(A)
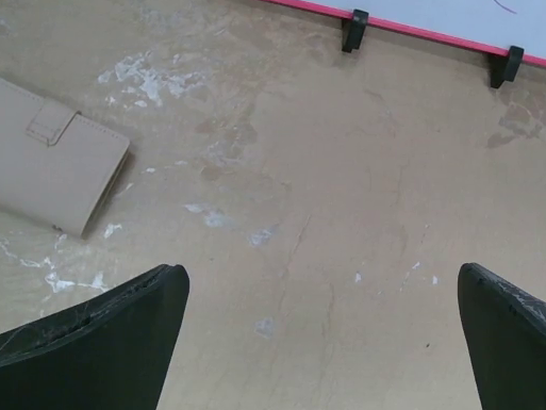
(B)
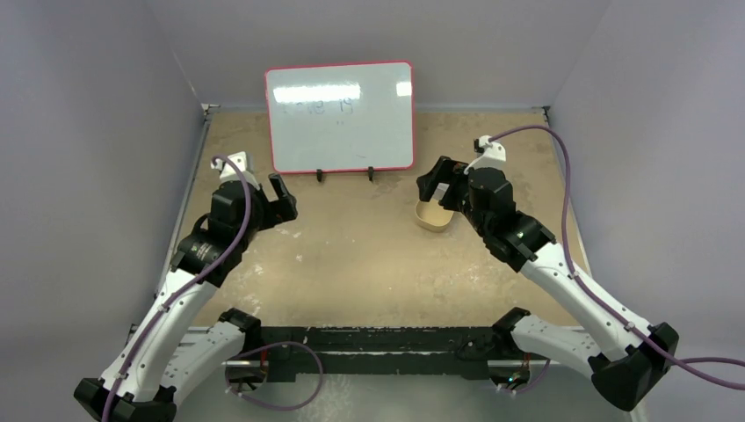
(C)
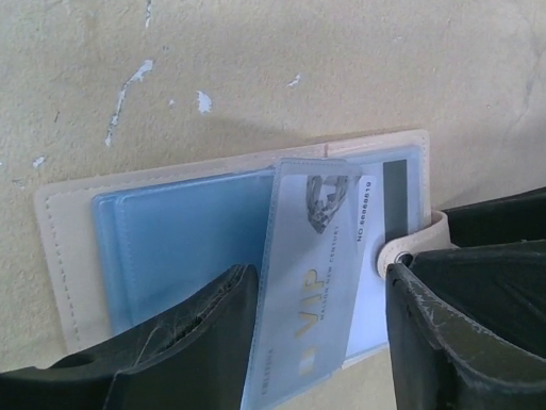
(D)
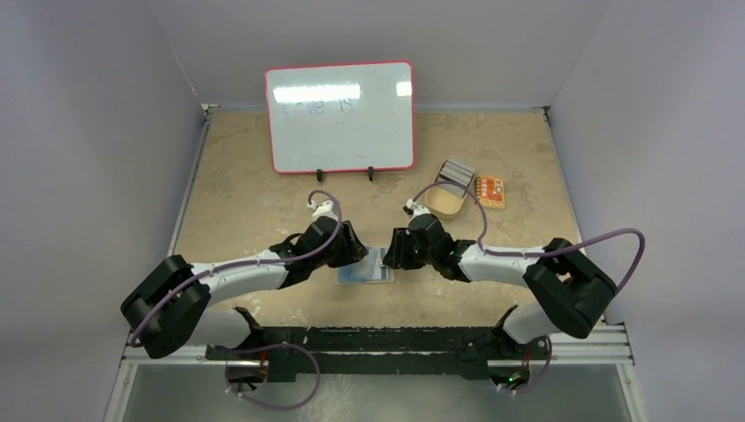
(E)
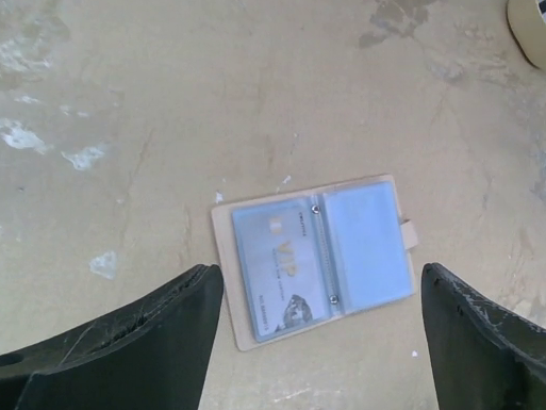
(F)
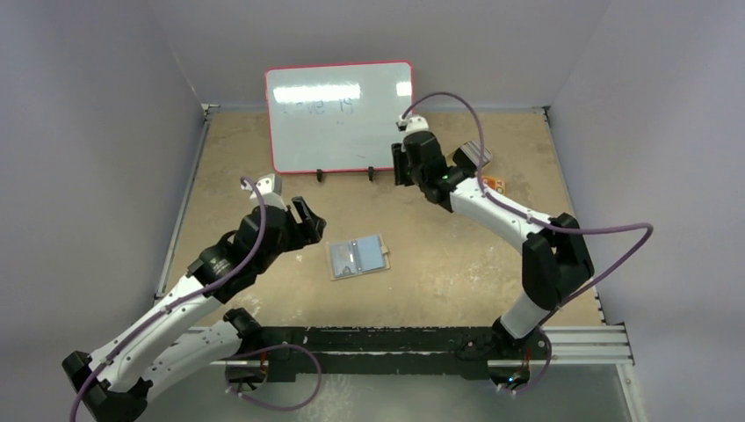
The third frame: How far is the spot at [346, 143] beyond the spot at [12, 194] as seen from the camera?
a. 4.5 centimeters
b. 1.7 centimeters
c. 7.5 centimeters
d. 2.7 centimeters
a
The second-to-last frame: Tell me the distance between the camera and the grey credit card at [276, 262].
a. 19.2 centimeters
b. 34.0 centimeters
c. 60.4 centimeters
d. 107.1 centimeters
b
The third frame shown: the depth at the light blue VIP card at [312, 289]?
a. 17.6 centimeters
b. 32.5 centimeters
a
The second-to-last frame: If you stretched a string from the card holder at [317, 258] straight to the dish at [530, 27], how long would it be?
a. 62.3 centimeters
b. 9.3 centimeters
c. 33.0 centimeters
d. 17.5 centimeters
c
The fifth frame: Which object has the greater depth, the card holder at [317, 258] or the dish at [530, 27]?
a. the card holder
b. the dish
b
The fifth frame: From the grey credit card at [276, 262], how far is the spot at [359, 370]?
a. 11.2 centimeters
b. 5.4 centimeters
a
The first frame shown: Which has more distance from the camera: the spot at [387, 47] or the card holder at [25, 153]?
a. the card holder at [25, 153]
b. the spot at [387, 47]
b
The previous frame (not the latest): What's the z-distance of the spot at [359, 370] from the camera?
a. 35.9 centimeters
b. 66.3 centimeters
a
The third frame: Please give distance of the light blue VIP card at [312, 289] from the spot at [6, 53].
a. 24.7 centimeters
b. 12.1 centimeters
b
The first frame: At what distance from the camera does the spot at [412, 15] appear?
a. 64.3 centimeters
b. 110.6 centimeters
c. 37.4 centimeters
c
